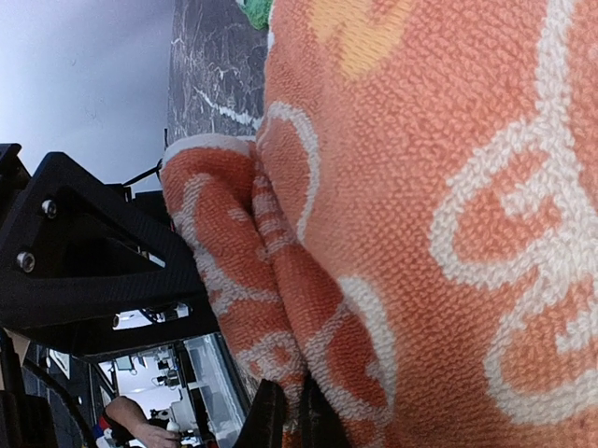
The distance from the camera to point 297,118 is 8 cm.
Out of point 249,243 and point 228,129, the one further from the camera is point 228,129.
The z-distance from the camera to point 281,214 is 10 cm.
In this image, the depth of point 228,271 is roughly 10 cm.
